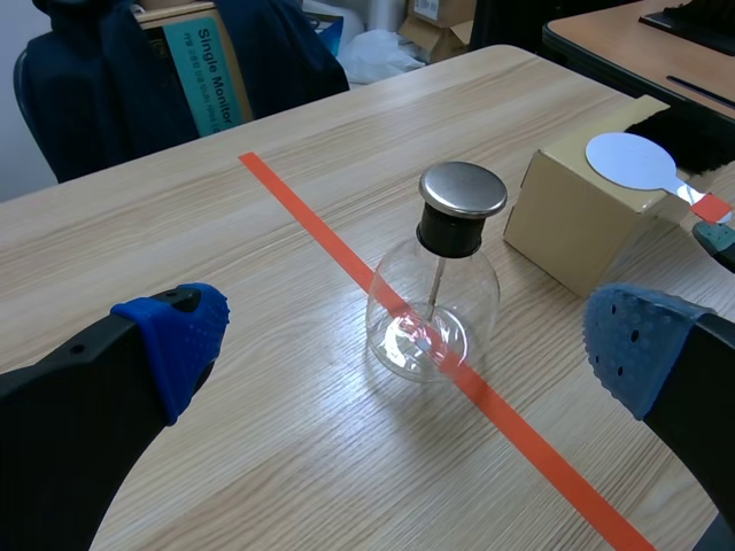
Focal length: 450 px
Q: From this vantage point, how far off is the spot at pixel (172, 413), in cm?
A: Approximately 9.3 centimeters.
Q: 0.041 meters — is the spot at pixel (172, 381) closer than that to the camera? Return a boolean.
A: False
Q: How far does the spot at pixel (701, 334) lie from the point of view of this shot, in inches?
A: I'd say 3.1 inches.
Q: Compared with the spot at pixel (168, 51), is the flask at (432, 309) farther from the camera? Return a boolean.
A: False
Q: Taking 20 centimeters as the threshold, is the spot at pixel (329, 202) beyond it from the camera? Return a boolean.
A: True
